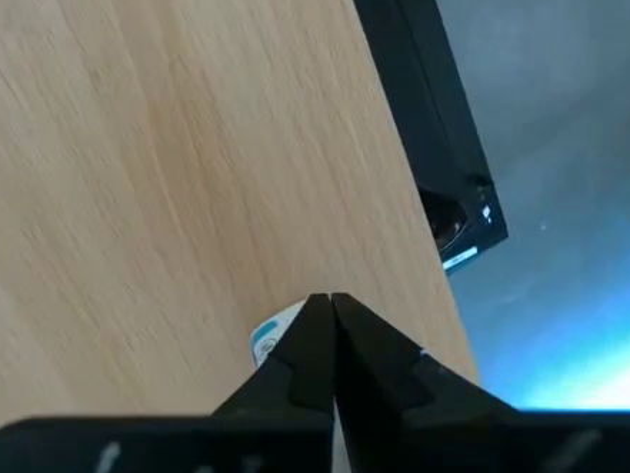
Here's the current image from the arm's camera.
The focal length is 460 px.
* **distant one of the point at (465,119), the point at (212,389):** The point at (465,119)
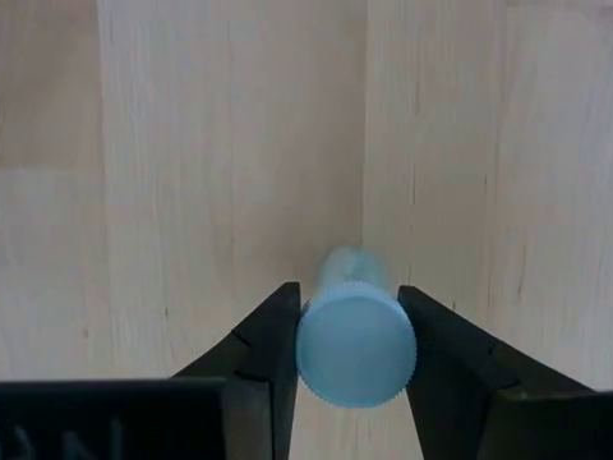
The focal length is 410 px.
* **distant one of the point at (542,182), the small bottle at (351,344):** The point at (542,182)
